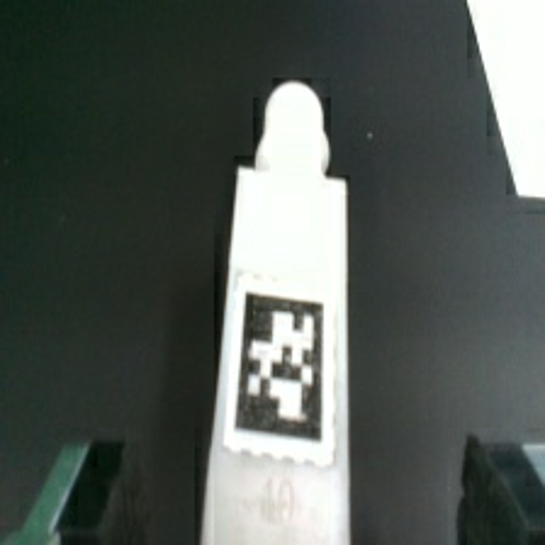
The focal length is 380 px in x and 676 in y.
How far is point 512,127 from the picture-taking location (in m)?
0.15

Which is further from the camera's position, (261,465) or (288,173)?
(288,173)

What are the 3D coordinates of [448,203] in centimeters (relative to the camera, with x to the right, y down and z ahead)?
(6.4, -1.4, 14.2)

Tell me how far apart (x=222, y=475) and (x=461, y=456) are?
0.07m

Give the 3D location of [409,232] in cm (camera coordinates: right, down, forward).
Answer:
(4.8, -0.7, 13.8)

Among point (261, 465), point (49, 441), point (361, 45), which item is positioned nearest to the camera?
point (261, 465)

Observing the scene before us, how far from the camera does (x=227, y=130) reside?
152 mm

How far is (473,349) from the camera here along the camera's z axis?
0.410 feet

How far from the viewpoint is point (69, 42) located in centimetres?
16.6

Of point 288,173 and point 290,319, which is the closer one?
point 290,319

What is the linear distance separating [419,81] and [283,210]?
0.288ft

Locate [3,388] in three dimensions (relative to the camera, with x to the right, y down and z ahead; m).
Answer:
(-0.085, 0.021, 0.120)

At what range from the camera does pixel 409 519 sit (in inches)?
4.31

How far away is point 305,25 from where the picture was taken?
170 millimetres

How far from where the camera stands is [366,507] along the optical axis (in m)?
0.11

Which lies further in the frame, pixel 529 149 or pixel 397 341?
pixel 529 149

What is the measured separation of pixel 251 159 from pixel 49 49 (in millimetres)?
94

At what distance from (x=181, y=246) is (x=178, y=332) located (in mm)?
19

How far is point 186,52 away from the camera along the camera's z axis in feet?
0.54

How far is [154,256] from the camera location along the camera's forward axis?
0.14 meters

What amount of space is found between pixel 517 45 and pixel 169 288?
0.16 m

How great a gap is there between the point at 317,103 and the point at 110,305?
78 mm

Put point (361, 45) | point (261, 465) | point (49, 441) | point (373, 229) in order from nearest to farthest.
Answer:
point (261, 465), point (49, 441), point (373, 229), point (361, 45)
